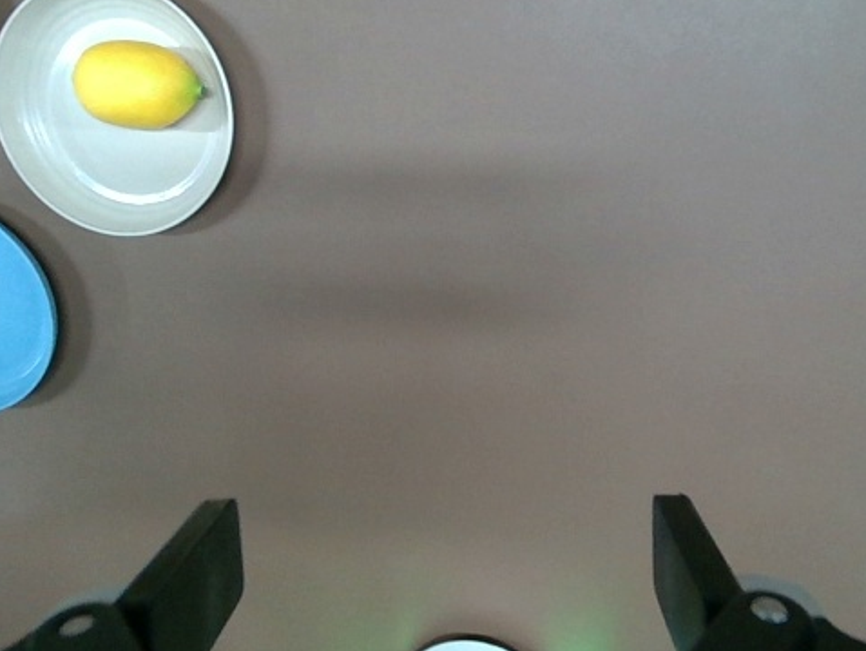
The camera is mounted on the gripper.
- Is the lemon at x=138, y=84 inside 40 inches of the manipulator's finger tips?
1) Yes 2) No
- 1)
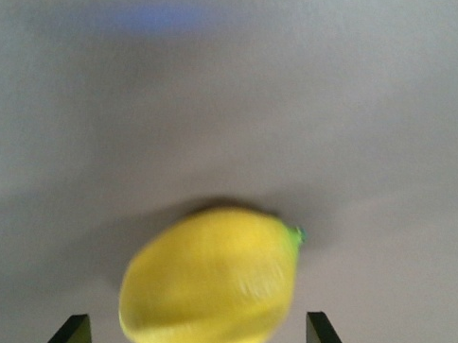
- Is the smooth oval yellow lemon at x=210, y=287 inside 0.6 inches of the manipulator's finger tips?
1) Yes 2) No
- 2)
